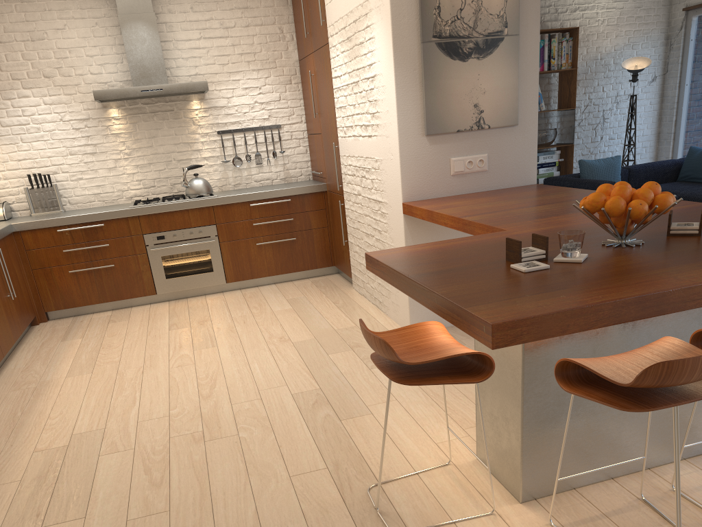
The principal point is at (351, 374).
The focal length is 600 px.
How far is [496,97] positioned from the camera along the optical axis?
12.6ft

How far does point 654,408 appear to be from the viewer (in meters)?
1.69

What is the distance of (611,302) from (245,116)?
17.3 feet

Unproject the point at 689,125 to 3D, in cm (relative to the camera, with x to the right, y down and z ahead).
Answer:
(432, -319, 763)

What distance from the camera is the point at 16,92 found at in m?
5.41

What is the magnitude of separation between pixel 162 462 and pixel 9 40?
4.61m

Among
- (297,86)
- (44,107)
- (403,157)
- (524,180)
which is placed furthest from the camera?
(297,86)

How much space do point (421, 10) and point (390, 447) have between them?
260cm

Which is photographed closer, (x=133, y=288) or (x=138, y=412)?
(x=138, y=412)

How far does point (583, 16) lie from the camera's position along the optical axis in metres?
7.18

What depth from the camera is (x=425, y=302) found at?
1.99 m

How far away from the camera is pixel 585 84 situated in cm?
749

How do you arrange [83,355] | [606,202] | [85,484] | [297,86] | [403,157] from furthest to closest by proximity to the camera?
1. [297,86]
2. [83,355]
3. [403,157]
4. [85,484]
5. [606,202]

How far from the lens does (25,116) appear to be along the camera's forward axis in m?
5.49

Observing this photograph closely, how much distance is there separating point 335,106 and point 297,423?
3106mm

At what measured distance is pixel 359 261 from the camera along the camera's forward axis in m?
5.23

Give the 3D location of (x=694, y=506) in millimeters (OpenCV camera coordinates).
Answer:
(1282, 488, 2229)

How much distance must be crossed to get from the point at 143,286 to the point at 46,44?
227cm

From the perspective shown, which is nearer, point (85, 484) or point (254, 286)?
point (85, 484)

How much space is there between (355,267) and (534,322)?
155 inches

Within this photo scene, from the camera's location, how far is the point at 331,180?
18.4 feet

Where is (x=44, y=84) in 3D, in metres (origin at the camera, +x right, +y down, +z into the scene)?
(-2.79, -2.65, 5.45)

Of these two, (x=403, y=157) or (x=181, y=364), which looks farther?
(x=181, y=364)
